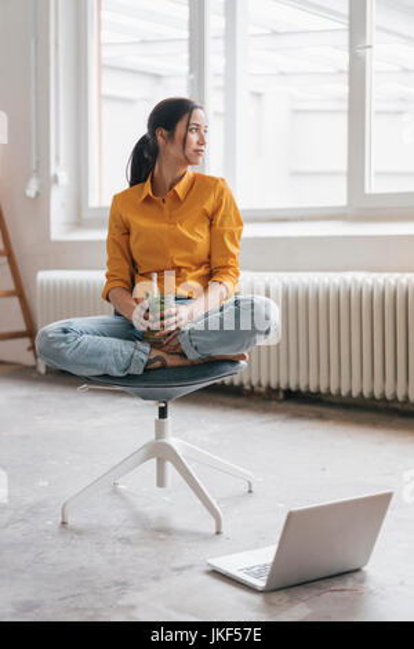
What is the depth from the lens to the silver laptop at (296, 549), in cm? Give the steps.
Edge pixels: (207, 565), (383, 522)
Actual size across the view ≈ 35.2 cm
Size in the image = √((383 - 207)² + (565 - 522)²) = 181 px
Focal length ≈ 830 px
Distance from the camera = focal length · actual size / size in the image = 830 · 35.2 / 181 = 161.4 cm
